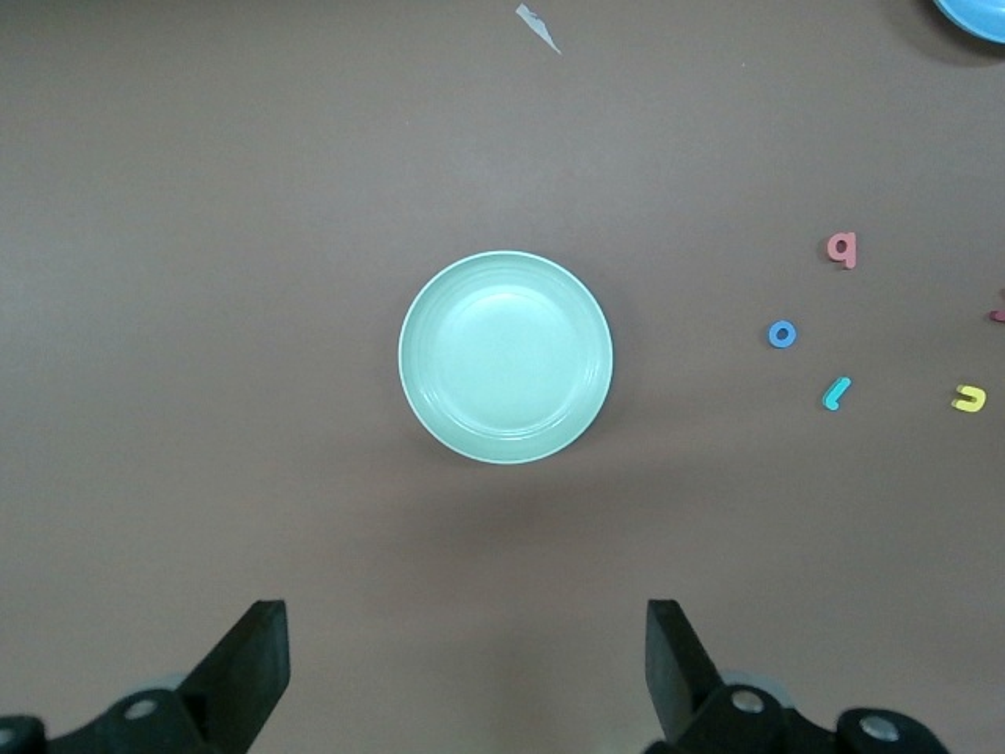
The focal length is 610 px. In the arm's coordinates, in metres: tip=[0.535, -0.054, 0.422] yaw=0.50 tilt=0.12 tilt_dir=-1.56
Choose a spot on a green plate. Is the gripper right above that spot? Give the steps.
Green plate: pixel (504, 349)
Spot straight below the gripper: (521, 362)
Offset right in the picture: about -0.017 m
Offset up in the picture: about 0.014 m
Picture right, in the arm's axes = (cos(yaw), sin(yaw)) = (cos(0.50), sin(0.50)) = (0.878, 0.479)
Picture up, in the arm's axes = (-sin(yaw), cos(yaw)) = (-0.479, 0.878)
Move = offset right * picture right + offset up * picture up = -0.017 * (0.878, 0.479) + 0.014 * (-0.479, 0.878) = (-0.022, 0.004) m
Goal = tip + move = (0.535, -0.054) + (-0.022, 0.004) = (0.513, -0.050) m
Distance to move = sqrt((-0.022)^2 + 0.004^2) = 0.022 m
Lined up (within 0.02 m)? 0.022 >= 0.02, so no
